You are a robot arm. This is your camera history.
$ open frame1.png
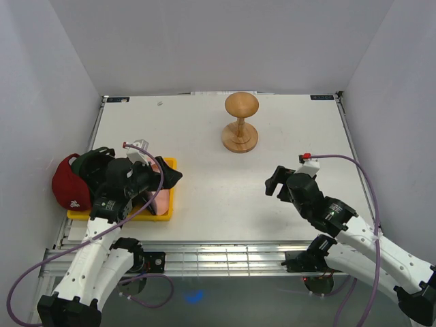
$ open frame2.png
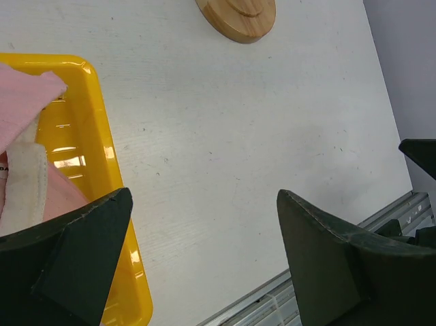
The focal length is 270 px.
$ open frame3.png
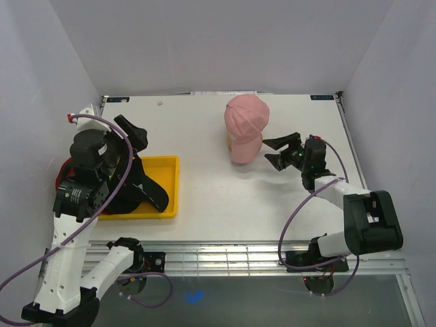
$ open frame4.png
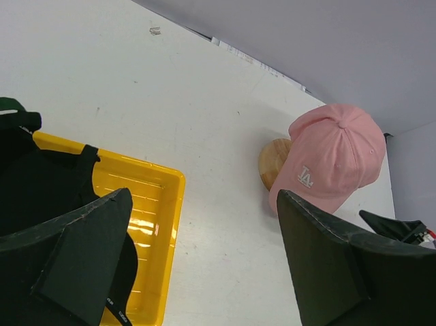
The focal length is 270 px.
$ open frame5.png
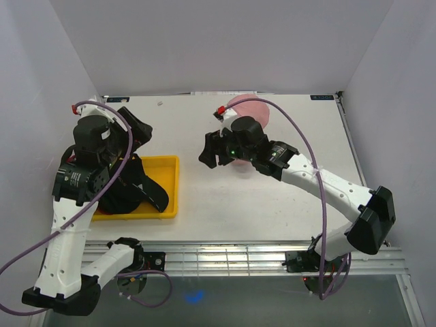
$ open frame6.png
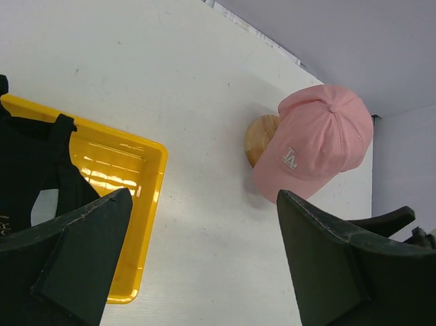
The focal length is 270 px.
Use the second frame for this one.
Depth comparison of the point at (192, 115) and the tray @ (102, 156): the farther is the point at (192, 115).
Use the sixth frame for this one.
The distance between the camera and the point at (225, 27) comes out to 640 millimeters.
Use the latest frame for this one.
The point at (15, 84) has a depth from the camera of 404 millimeters.
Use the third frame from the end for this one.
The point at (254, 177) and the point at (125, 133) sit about 294 millimeters from each other.
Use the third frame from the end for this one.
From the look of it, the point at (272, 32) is 664 millimeters from the camera.
